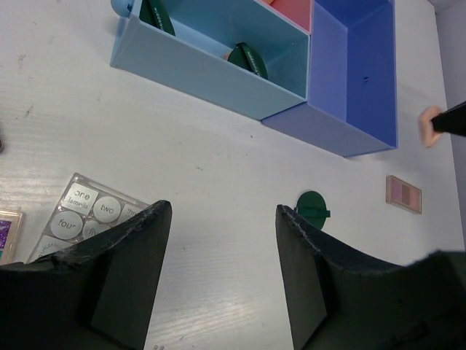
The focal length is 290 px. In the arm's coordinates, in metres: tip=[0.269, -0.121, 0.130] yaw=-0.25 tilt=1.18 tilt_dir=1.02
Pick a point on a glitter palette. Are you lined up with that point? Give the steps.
Glitter palette: pixel (89, 208)
Going straight down, the gripper lands at: (145, 219)
Offset right in the image ~ -0.046 m
Offset up in the image ~ 0.006 m
Image right, in the arm's axes = (cos(yaw), sin(yaw)) = (cos(-0.25), sin(-0.25)) = (0.969, -0.247)
Image up, in the arm's axes = (-sin(yaw), cos(yaw)) = (0.247, 0.969)
Move = offset right * image right + offset up * image up = -0.046 * (0.969, -0.247) + 0.006 * (0.247, 0.969) = (-0.043, 0.017) m
Goal = tip + move = (0.269, -0.121) + (-0.043, 0.017) = (0.226, -0.104) m
Length of the move = sqrt((-0.043)**2 + 0.017**2) = 0.046 m
Lined up (within 0.02 m)? 0.046 >= 0.02, so no
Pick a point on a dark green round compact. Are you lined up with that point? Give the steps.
Dark green round compact: pixel (311, 207)
Going straight down, the gripper lands at: (145, 219)
Offset right in the image ~ 0.206 m
Offset up in the image ~ 0.022 m
Image right, in the arm's axes = (cos(yaw), sin(yaw)) = (cos(-0.25), sin(-0.25)) = (0.969, -0.247)
Image up, in the arm's axes = (-sin(yaw), cos(yaw)) = (0.247, 0.969)
Move = offset right * image right + offset up * image up = 0.206 * (0.969, -0.247) + 0.022 * (0.247, 0.969) = (0.205, -0.030) m
Goal = tip + move = (0.269, -0.121) + (0.205, -0.030) = (0.474, -0.151) m
Length of the move = sqrt(0.205**2 + (-0.030)**2) = 0.207 m
Lined up (within 0.02 m)? 0.207 >= 0.02, so no
